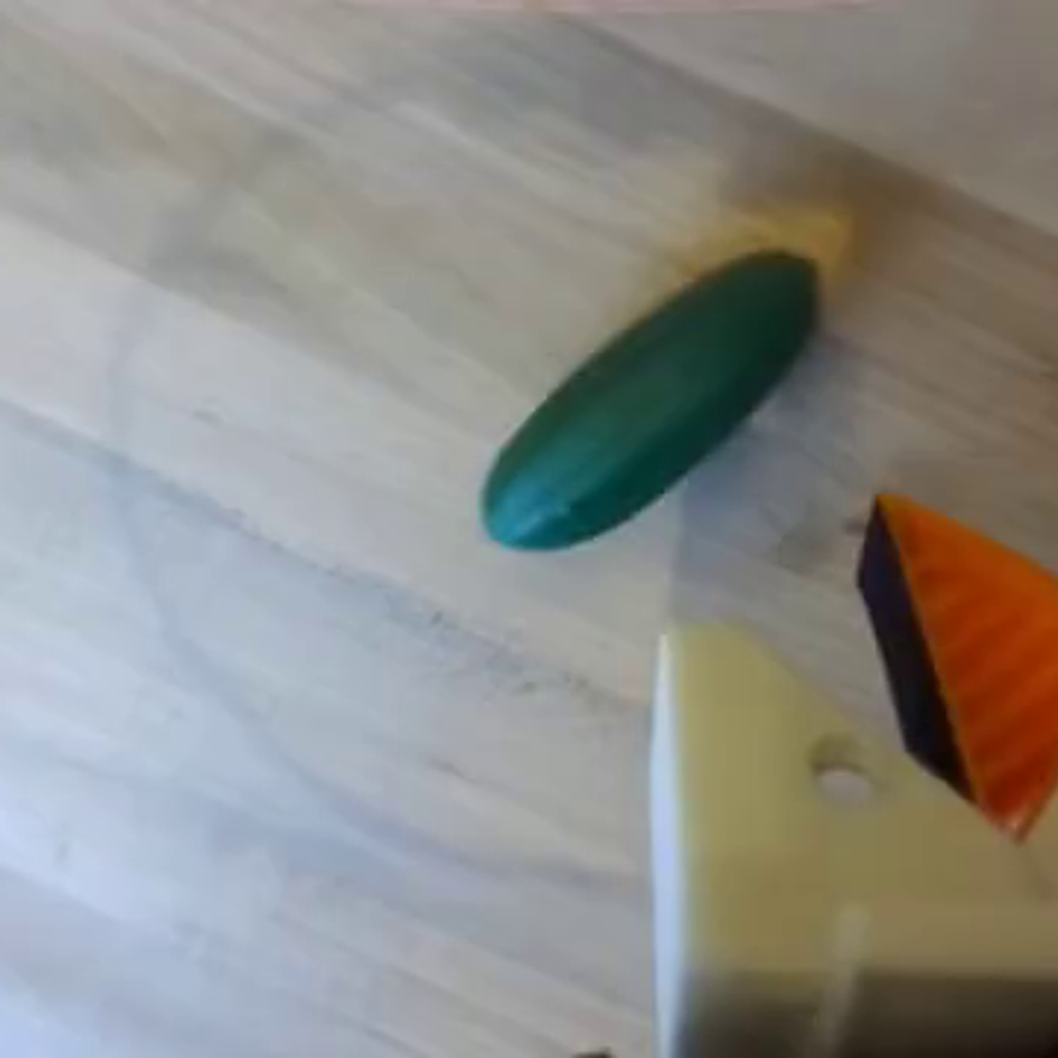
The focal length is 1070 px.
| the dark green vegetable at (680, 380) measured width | 3.2 centimeters |
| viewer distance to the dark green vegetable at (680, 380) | 22.9 centimeters |
